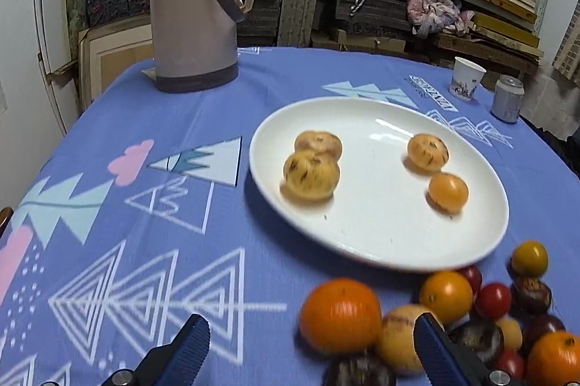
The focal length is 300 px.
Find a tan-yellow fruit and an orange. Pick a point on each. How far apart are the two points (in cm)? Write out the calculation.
Tan-yellow fruit: pixel (427, 152), depth ≈ 27.9 cm
Orange: pixel (341, 313), depth ≈ 15.2 cm
Difference across the image ≈ 16.3 cm
Depth difference = 27.9 - 15.2 = 12.7 cm
Distance = √(difference across the image² + depth difference²) = √(16.3² + 12.7²) = 20.7 cm
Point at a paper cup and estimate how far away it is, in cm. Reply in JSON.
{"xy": [467, 73], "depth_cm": 48.0}
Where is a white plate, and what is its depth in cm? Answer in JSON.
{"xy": [379, 219], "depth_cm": 24.8}
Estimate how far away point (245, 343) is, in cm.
17.4
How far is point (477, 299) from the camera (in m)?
0.19
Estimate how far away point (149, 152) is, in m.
0.30
